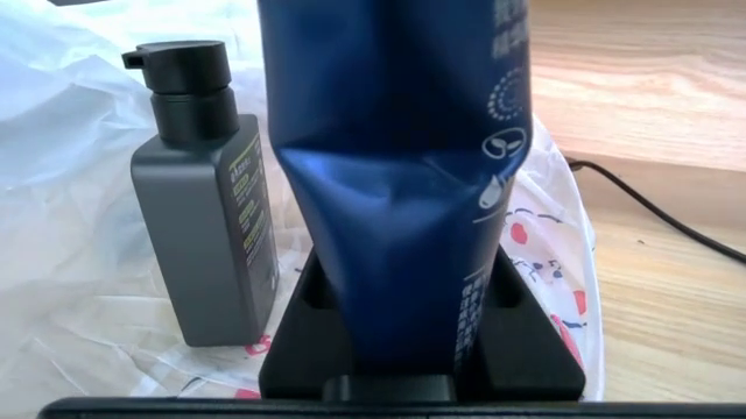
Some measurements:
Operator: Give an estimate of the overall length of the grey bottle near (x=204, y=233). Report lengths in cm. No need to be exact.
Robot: Best guess, 13 cm.
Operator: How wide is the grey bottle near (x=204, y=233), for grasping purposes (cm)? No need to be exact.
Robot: The grey bottle near (x=204, y=233): about 5 cm.
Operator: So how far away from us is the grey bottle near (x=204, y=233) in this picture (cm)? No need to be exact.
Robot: Its depth is about 15 cm.
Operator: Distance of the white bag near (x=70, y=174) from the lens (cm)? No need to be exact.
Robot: Around 20 cm.
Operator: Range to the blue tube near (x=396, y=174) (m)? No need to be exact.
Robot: I'd say 0.05 m.
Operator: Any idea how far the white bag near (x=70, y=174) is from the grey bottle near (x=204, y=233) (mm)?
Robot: Close to 106 mm.
